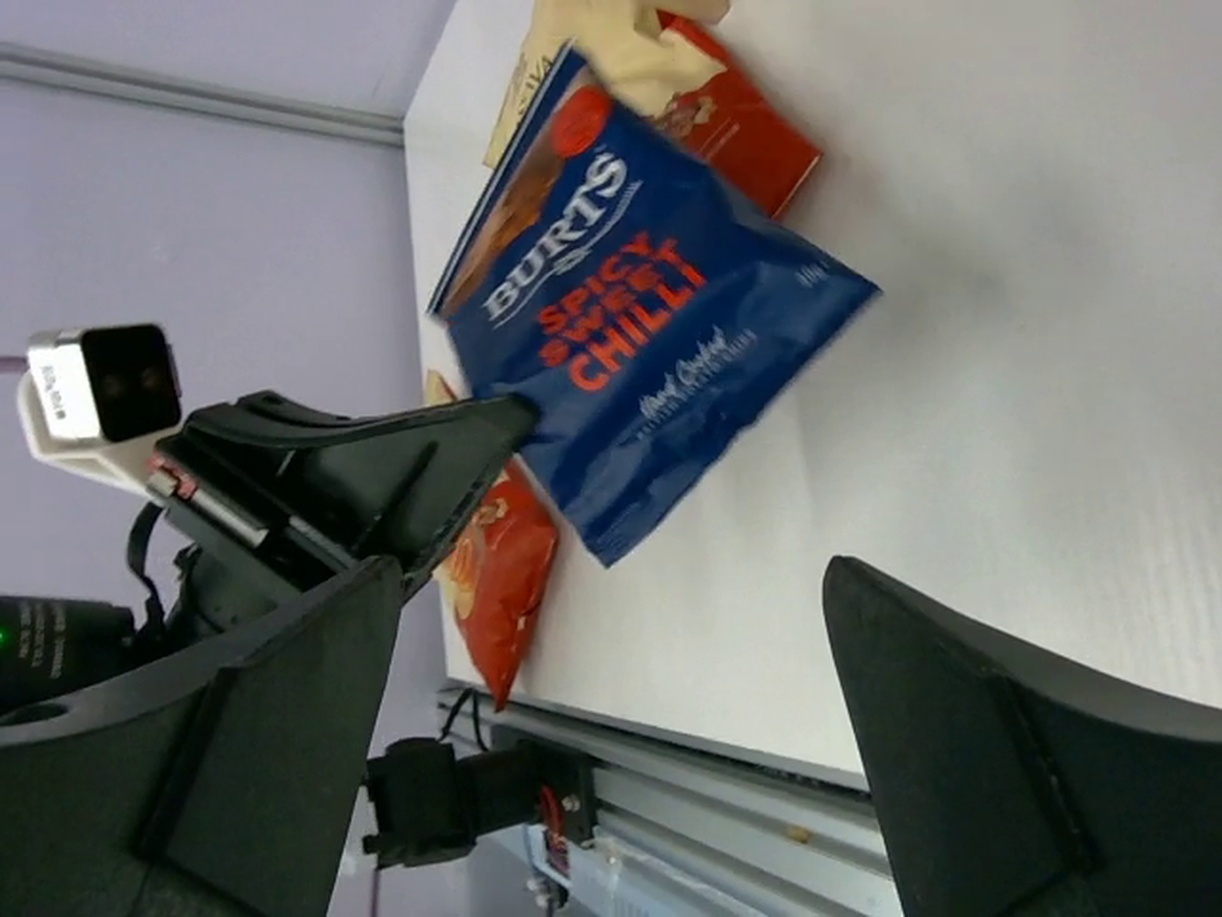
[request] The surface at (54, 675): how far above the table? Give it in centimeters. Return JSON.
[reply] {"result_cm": 29.7}
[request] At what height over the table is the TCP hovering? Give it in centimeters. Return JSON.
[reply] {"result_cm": 18.3}
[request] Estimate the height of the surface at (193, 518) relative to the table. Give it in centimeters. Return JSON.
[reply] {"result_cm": 25.5}
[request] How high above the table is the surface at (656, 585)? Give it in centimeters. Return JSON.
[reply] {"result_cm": 0.0}
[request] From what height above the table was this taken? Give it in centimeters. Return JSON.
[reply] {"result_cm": 25.5}
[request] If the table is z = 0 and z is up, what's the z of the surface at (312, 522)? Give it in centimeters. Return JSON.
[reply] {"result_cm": 21.7}
